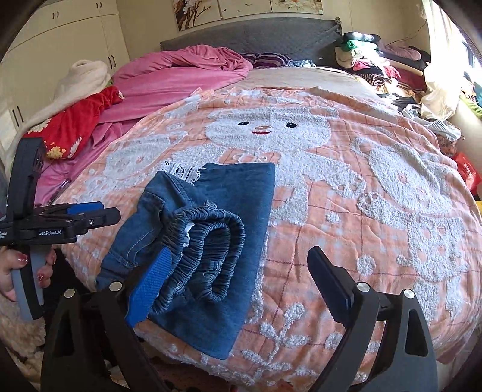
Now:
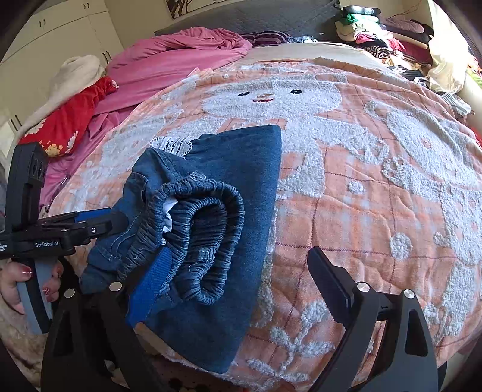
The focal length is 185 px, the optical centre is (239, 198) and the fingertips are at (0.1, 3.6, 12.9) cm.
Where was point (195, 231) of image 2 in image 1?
[204, 247]
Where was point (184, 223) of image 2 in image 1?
[200, 240]
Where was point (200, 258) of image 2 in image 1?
[211, 268]
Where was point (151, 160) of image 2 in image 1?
[164, 183]
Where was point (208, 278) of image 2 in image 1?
[215, 283]
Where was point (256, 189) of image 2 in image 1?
[253, 217]
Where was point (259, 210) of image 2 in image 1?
[255, 234]
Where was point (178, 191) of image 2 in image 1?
[198, 217]
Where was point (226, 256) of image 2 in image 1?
[230, 266]
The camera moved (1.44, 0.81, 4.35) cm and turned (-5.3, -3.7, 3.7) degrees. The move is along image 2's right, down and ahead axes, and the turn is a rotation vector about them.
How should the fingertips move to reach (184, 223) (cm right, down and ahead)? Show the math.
Same point in image 1: (200, 240)
Lens distortion: small
Corrected for the turn = (200, 240) rotated by (5.3, 3.7, -3.7) degrees = (215, 224)
Shift in x = 215 - 184 = 31 px
Pixels from centre = 215 - 239 = -24 px
Depth = (focal length * move right - pixels from centre * move ahead) / shift = (185 * 1.44 - (-24) * 4.35) / 31 = (266.4 - (-104.4)) / 31 = 370.8 / 31 = 12.0 cm
Right of the camera = (x - centre x) * depth / focal length = (184 - 239) * 12.0 / 185 = -3.6 cm
Down from the camera = (y - centre y) * depth / focal length = (223 - 198) * 12.0 / 185 = 1.6 cm
From the fingertips = (right, down, depth) - fingertips = (-3.6, 1.6, 12.0) - (0.1, 3.6, 12.9) = (-3.7, -2.0, -0.9) cm
Between the fingers? no
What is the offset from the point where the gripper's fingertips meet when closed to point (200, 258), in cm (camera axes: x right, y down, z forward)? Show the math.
Same point in image 1: (211, 268)
Lens distortion: small
Corrected for the turn = (211, 268) rotated by (5.3, 3.7, -3.7) degrees = (228, 250)
Shift in x = 228 - 200 = 28 px
Pixels from centre = 228 - 239 = -11 px
Depth = (focal length * move right - pixels from centre * move ahead) / shift = (185 * 1.44 - (-11) * 4.35) / 28 = (266.4 - (-47.85)) / 28 = 314.25 / 28 = 11.2 cm
Right of the camera ~ -2.5 cm
Down from the camera ~ 3.9 cm
From the fingertips = (right, down, depth) - fingertips = (-2.5, 3.9, 11.2) - (0.1, 3.6, 12.9) = (-2.6, 0.3, -1.7) cm
Between the fingers? maybe
